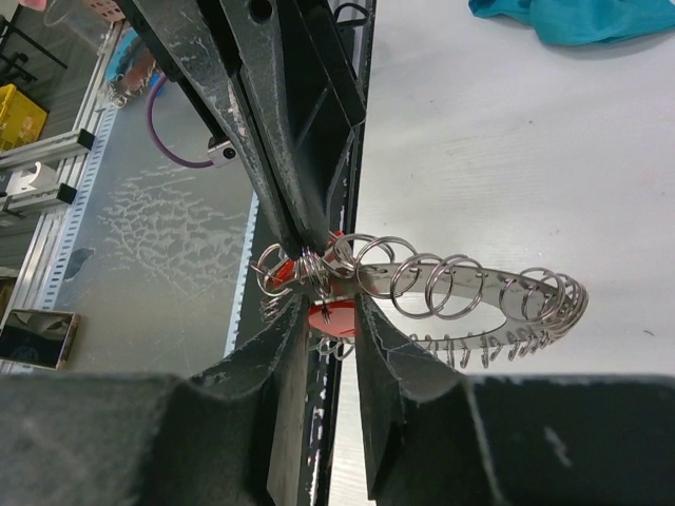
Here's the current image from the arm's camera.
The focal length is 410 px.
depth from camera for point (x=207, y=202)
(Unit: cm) Approx. 54.4cm
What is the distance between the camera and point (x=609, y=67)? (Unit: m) Approx. 0.382m
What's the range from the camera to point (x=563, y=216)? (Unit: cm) Approx. 35.4cm
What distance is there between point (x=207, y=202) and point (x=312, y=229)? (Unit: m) Approx. 0.448m
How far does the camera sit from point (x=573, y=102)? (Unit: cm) Approx. 38.4cm
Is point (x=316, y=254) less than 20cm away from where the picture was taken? Yes
